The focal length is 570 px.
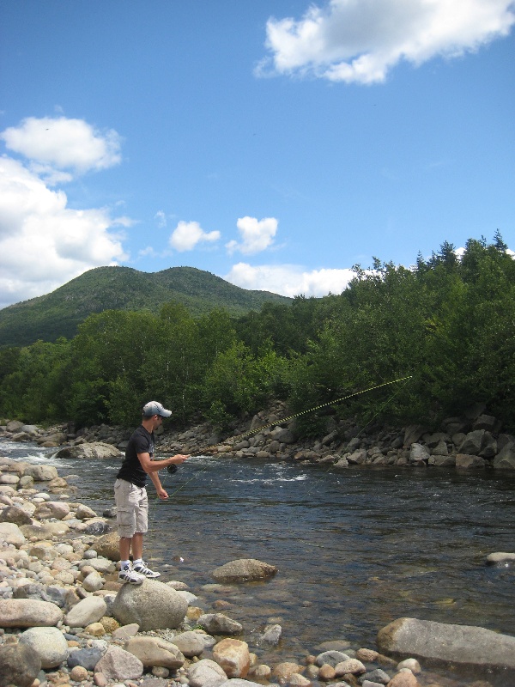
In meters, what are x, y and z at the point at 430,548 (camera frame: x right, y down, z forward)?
(2.99, 3.54, 9.86)

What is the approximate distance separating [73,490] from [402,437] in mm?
14686

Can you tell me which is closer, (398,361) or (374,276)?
(398,361)

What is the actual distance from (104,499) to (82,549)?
6421 millimetres

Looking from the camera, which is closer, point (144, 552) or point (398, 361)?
point (144, 552)

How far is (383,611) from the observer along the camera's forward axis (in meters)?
7.11

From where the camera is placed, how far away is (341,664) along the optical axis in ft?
18.5

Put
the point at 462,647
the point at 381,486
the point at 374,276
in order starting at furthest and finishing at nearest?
the point at 374,276 → the point at 381,486 → the point at 462,647

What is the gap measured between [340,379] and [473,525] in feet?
65.0

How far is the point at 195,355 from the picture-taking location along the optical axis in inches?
1946

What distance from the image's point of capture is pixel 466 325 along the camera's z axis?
24984 millimetres

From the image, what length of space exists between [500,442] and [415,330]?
28.2 feet

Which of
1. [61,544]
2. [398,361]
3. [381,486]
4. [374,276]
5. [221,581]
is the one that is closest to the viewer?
[221,581]

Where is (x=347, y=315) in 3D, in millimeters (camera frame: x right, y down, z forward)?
(5093, -1584, 32375)

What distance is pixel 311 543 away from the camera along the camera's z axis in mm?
10477

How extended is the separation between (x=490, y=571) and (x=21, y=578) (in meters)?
6.63

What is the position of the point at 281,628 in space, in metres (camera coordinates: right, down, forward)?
(0.28, 3.32, 6.64)

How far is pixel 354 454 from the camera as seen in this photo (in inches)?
971

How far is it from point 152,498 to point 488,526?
8837 mm

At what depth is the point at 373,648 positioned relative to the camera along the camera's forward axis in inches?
241

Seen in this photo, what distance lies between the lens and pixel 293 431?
30734mm

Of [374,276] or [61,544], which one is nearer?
[61,544]

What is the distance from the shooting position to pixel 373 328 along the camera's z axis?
2939cm
